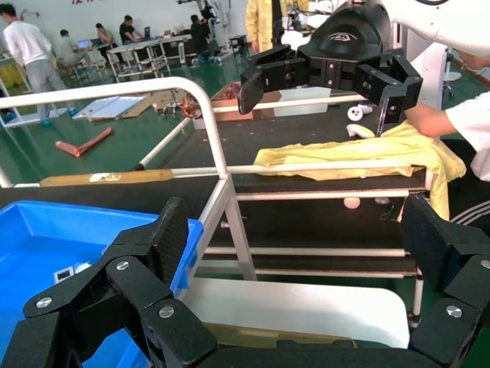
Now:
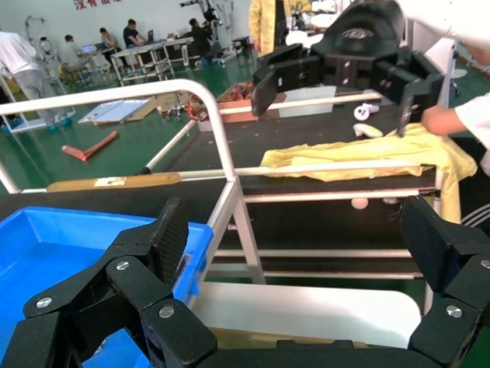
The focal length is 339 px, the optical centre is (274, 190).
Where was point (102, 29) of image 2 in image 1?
[98, 25]
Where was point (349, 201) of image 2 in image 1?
[342, 200]
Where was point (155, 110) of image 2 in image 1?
[151, 107]
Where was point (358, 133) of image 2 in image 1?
[351, 133]
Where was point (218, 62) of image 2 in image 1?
[215, 60]
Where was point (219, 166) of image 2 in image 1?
[212, 164]
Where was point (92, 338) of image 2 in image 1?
on the gripper
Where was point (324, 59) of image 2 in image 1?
[309, 61]
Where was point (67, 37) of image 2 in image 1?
[62, 32]
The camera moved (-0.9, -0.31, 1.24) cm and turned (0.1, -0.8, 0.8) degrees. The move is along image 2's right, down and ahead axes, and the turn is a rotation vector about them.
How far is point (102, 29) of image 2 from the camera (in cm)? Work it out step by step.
Match in image 1: (98, 25)
Lens distortion: small
Corrected for the turn = (98, 25) rotated by (-0.1, 0.8, -0.8) degrees = (102, 29)
Disparity in x = 102 − 102 = 0 px, too small to triangulate
Depth ≈ 564.6 cm
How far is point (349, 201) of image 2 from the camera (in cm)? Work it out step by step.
Match in image 1: (342, 200)
Lens distortion: small
Corrected for the turn = (342, 200) rotated by (-0.1, 0.8, -0.8) degrees = (347, 200)
Disparity in x = 347 − 349 = -2 px, too small to triangulate
Depth ≈ 158.1 cm
